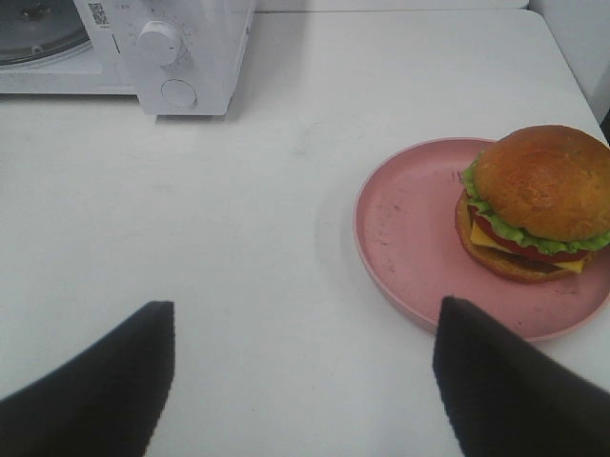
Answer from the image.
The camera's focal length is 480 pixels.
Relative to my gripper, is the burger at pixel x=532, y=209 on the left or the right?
right
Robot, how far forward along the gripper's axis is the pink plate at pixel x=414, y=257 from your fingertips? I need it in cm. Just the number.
26.1
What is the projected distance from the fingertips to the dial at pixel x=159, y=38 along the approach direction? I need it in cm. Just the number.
35.6
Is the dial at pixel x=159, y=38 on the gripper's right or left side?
left
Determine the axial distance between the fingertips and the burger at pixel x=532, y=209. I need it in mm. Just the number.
202
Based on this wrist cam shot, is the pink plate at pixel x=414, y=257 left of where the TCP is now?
No.
